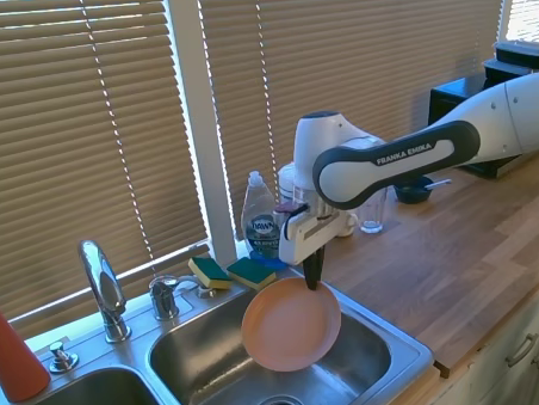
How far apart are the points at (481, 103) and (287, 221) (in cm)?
36.5
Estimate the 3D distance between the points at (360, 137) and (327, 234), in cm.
21.7
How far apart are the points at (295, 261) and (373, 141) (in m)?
0.250
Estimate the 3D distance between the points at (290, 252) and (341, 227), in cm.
18.1
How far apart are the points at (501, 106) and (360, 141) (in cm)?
23.1
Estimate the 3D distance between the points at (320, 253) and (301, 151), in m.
0.220
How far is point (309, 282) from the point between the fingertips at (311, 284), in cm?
1.3
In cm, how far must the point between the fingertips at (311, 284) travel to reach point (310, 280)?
2.0
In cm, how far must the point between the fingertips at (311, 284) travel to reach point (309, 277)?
2.5
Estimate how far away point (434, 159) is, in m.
0.700
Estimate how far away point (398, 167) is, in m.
0.714
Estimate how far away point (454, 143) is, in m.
0.688
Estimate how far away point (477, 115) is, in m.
0.694
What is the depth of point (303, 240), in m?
0.859
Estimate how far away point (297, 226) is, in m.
0.835
